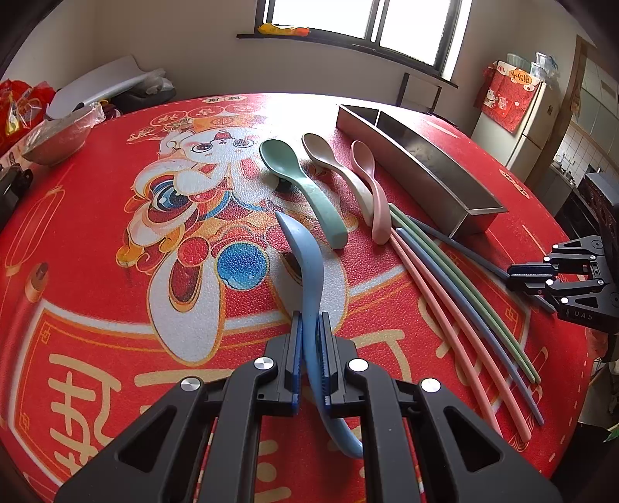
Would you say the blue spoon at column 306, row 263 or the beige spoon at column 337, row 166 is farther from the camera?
the beige spoon
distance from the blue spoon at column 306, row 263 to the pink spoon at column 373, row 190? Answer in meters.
0.11 meters
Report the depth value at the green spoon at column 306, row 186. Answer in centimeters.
18 centimeters
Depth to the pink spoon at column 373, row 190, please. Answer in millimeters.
198 millimeters
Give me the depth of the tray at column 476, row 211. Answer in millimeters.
171 millimeters
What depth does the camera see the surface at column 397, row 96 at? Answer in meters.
1.22 meters
